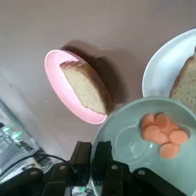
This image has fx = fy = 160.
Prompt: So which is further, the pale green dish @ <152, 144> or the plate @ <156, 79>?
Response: The plate.

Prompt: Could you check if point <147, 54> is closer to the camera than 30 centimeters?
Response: Yes.

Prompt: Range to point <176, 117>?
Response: 15.5 centimeters.

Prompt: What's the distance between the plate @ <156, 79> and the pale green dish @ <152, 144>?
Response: 9.2 centimeters.

